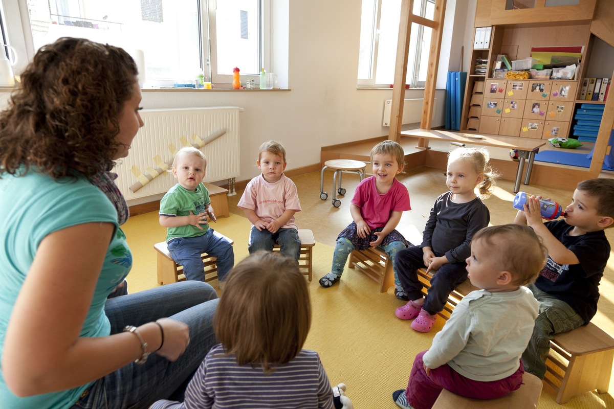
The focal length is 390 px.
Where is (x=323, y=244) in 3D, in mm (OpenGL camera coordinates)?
(117, -280, -2744)

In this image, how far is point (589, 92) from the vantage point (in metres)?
5.80

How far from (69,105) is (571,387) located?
1.77 m

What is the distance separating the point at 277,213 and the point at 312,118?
2556mm

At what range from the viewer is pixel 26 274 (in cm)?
61

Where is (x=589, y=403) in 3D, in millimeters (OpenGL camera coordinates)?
(1044, -736, -1439)

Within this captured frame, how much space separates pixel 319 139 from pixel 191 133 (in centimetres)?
192

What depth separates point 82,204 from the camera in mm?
618

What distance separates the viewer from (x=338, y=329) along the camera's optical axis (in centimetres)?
182

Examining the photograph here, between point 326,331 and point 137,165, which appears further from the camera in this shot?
point 137,165

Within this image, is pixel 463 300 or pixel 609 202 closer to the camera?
pixel 463 300

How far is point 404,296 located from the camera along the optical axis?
2064 mm

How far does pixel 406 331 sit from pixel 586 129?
576cm

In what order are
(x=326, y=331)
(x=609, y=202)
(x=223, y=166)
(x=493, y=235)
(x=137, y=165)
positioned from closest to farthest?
(x=493, y=235), (x=609, y=202), (x=326, y=331), (x=137, y=165), (x=223, y=166)

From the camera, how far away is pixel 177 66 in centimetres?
336

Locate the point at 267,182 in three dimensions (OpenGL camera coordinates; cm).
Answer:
(-22, 12, -223)

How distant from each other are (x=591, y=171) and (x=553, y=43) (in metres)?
3.14

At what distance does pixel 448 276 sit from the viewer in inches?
68.7

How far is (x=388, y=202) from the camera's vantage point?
2213 millimetres

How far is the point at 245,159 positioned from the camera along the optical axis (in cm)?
391

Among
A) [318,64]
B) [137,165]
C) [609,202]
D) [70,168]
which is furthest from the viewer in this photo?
[318,64]

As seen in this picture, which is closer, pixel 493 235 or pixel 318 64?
pixel 493 235

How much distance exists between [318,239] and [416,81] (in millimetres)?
5179
